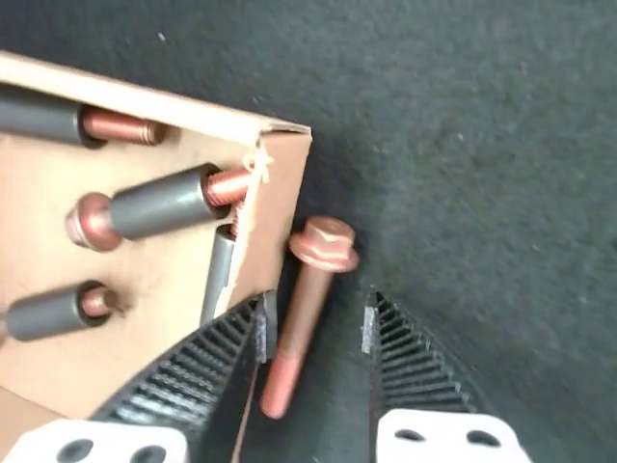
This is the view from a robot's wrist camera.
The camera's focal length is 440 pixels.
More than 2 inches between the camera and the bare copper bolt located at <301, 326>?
yes

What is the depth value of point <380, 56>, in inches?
about 4.9 inches

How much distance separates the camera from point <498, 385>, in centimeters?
about 13.8 centimeters

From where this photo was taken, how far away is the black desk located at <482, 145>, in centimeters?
about 12.3 centimeters

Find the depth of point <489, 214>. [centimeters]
about 12.7 centimeters

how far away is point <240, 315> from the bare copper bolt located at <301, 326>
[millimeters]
about 32 millimeters

